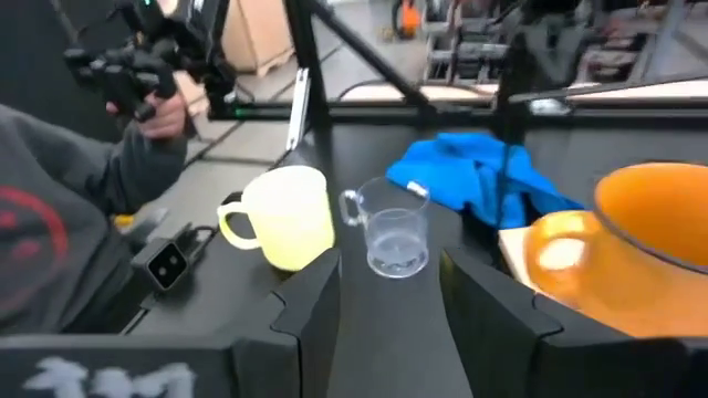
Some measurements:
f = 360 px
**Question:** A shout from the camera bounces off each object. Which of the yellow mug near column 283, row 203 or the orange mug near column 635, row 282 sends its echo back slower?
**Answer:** The yellow mug

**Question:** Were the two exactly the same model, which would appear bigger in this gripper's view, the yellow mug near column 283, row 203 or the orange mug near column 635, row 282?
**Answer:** The orange mug

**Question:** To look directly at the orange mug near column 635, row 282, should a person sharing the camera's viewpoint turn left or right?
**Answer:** Right

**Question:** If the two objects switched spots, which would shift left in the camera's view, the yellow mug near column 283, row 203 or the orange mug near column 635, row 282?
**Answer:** The orange mug

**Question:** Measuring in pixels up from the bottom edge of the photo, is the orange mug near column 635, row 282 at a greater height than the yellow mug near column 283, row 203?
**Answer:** No

